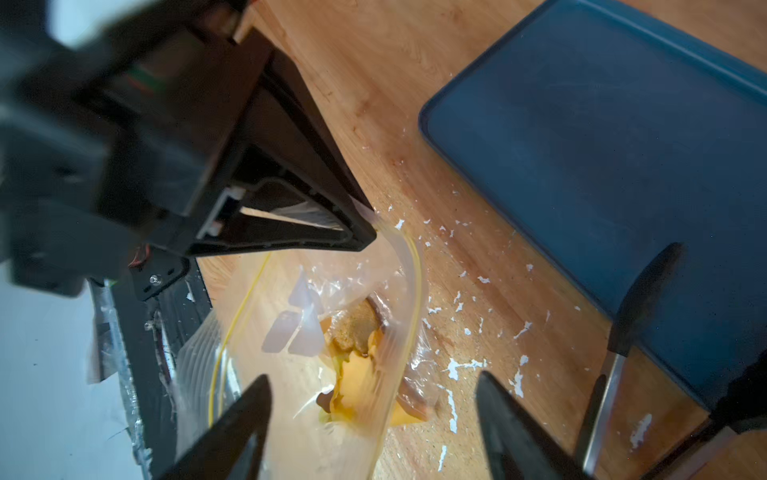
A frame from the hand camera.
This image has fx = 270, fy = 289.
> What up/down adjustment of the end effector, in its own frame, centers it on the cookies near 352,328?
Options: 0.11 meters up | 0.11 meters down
0.11 meters down
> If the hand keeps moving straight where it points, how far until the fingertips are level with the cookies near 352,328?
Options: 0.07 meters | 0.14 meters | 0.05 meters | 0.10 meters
0.14 meters
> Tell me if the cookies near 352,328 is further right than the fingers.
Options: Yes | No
No
